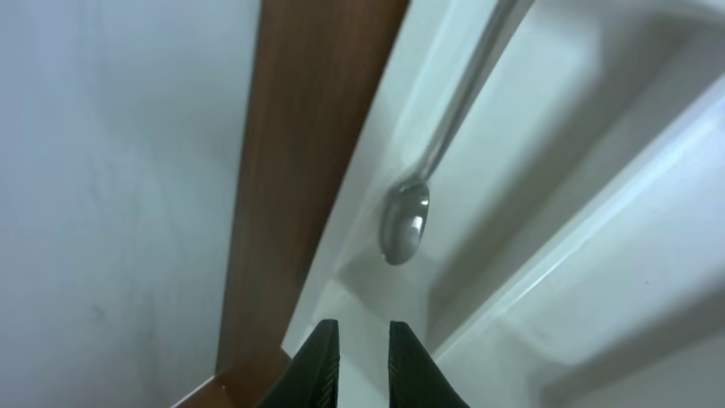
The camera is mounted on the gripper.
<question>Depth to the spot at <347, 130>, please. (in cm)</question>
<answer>Around 29.5 centimetres.</answer>
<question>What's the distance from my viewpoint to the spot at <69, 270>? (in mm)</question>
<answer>Looks like 351 millimetres.</answer>
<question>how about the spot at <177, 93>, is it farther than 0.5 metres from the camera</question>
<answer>no</answer>
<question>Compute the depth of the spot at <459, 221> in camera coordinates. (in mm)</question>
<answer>Maybe 252 millimetres.</answer>
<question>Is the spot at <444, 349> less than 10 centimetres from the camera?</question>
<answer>no</answer>
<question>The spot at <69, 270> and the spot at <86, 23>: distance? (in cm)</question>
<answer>roughly 24.1 centimetres</answer>
